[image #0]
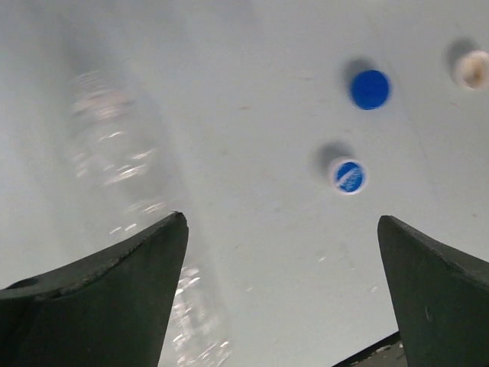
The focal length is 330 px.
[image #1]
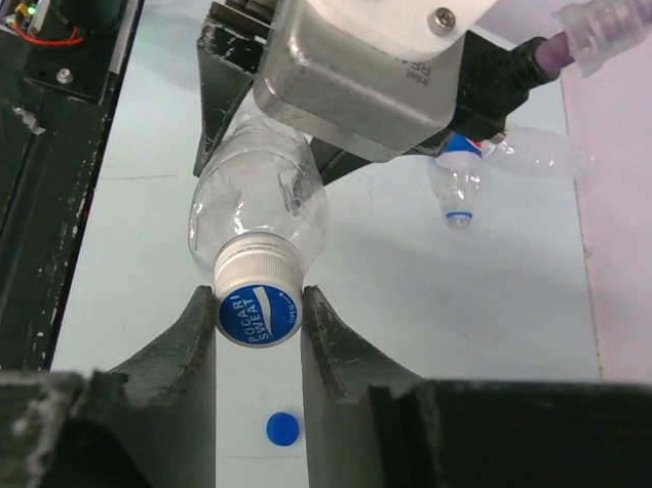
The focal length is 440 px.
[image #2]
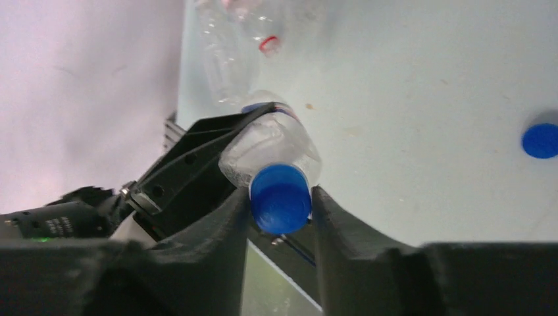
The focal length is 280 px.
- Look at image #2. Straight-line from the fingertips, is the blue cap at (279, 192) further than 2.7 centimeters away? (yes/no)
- no
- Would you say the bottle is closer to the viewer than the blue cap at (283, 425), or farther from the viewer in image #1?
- closer
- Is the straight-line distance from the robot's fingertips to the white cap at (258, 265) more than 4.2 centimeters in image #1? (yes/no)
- no
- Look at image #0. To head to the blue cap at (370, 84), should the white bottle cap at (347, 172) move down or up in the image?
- up
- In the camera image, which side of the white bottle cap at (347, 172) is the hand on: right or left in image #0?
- left
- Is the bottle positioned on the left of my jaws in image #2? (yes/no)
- yes
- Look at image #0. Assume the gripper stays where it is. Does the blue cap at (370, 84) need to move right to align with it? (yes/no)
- no
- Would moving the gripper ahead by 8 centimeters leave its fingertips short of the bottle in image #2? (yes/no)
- no
